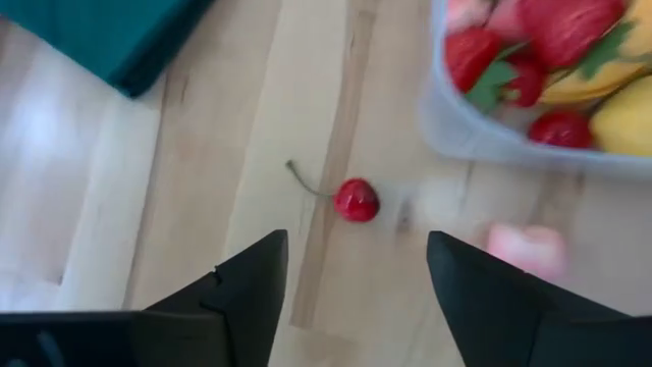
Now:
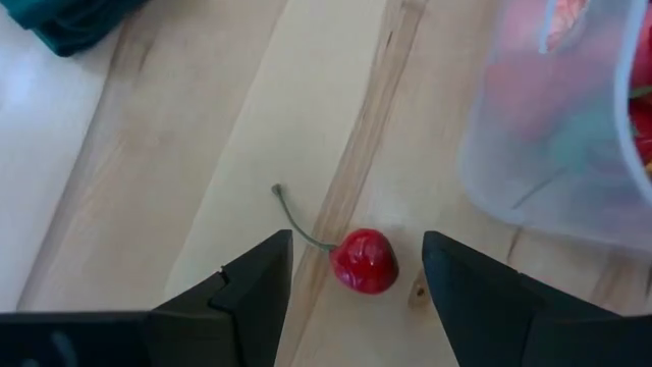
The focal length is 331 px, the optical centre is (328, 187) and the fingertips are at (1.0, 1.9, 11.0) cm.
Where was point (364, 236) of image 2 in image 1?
[352, 183]
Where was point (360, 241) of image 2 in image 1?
[350, 187]
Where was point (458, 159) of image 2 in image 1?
[417, 119]
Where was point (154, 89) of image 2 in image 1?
[194, 110]
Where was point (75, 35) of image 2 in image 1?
[138, 84]
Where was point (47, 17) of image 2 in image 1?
[122, 76]
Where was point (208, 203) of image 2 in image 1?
[243, 182]
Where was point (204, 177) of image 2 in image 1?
[238, 165]
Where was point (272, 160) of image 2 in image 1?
[283, 144]
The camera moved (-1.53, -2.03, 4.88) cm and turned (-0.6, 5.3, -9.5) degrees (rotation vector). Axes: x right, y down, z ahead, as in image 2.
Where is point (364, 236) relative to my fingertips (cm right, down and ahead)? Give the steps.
In image 1: (352, 183)
Lens distortion: small
Corrected for the turn = (352, 183) rotated by (0.6, -5.3, 9.5) degrees = (322, 181)
Shift in y = 181 − 236 = -55 px
Pixels from centre = 181 − 187 = -6 px
Depth = (focal length × move down − pixels from centre × move ahead) ÷ shift = (331 × (-2.03) − (-6) × 4.88) ÷ (-55) = (-671.93 − (-29.28)) ÷ (-55) = -642.65 ÷ (-55) = 11.7 cm
Right of the camera = (x − centre x) × depth ÷ focal length = (364 − 328) × 11.7 ÷ 331 = 1.3 cm
Down from the camera = (y − centre y) × depth ÷ focal length = (236 − 187) × 11.7 ÷ 331 = 1.7 cm
From the fingertips = (right, down, depth) − fingertips = (1.3, 1.7, 11.7) − (1.0, 1.9, 11.0) = (0.3, -0.2, 0.7) cm
Between the fingers? maybe
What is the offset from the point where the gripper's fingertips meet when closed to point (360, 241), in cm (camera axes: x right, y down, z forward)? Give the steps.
In image 1: (350, 187)
Lens distortion: small
Corrected for the turn = (350, 187) rotated by (0.6, -5.3, 9.5) degrees = (319, 185)
Shift in y = 185 − 241 = -56 px
Pixels from centre = 185 − 187 = -2 px
Depth = (focal length × move down − pixels from centre × move ahead) ÷ shift = (331 × (-2.03) − (-2) × 4.88) ÷ (-56) = (-671.93 − (-9.76)) ÷ (-56) = -662.17 ÷ (-56) = 11.8 cm
Right of the camera = (x − centre x) × depth ÷ focal length = (360 − 328) × 11.8 ÷ 331 = 1.1 cm
Down from the camera = (y − centre y) × depth ÷ focal length = (241 − 187) × 11.8 ÷ 331 = 1.9 cm
From the fingertips = (right, down, depth) − fingertips = (1.1, 1.9, 11.8) − (1.0, 1.9, 11.0) = (0.1, 0.0, 0.8) cm
Between the fingers? maybe
